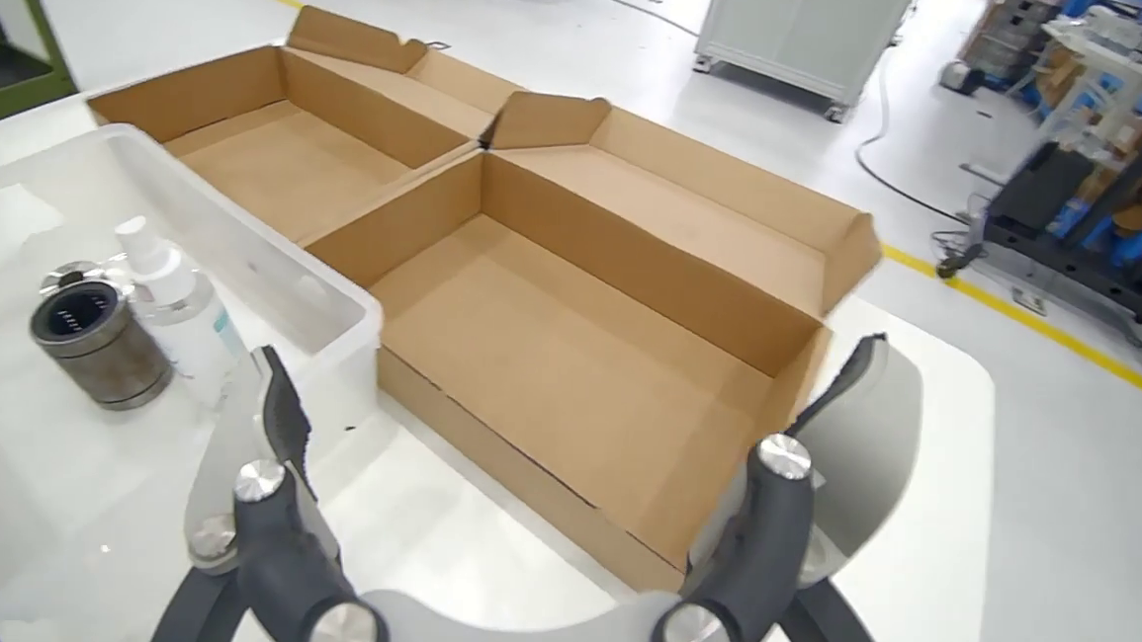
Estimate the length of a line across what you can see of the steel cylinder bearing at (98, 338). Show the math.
Real span ~ 8.4 cm
Opposite edges: (53, 292), (154, 395)
Span in pixels = sqrt((154 - 53)**2 + (395 - 292)**2) = 144 px
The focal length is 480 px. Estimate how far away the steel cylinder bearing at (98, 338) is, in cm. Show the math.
Depth = focal length * real span / span in pixels = 480 * 8.4 / 144 = 28.0 cm
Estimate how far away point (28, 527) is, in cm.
24.5
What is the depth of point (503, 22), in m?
2.762
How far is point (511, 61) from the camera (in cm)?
233.7
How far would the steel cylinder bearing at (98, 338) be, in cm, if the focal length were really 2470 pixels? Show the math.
Depth = focal length * real span / span in pixels = 2470 * 8.4 / 144 = 144.1 cm
